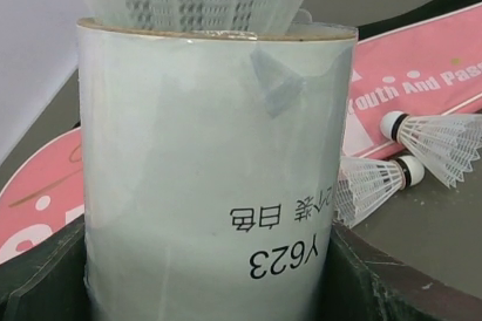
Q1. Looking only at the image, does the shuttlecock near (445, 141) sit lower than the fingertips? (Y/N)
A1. N

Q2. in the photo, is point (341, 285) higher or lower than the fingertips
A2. lower

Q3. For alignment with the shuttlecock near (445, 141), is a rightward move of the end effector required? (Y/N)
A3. Y

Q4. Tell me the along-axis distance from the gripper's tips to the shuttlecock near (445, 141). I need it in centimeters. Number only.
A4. 16.9

